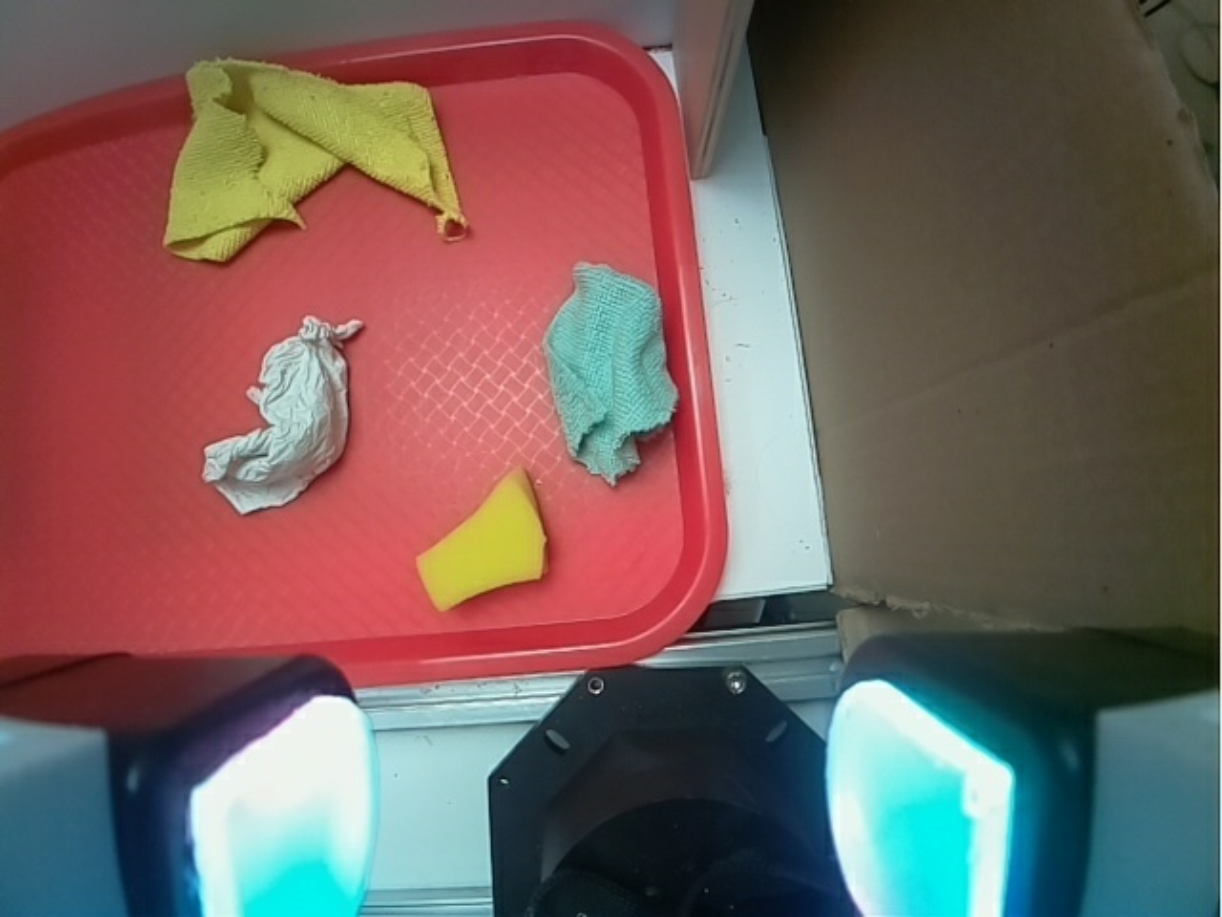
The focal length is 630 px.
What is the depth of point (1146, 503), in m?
0.122
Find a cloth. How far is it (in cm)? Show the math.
Location: (277, 128)
Opposite edges: (176, 165), (442, 138)
Span in the image = √((442 − 176)² + (165 − 138)²) = 267 px
Physical span ≈ 12.2 cm
Depth = focal length × physical span / span in the image = 630 × 12.2 / 267 = 28.8 cm
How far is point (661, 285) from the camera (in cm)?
29.1
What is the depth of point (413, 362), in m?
0.283
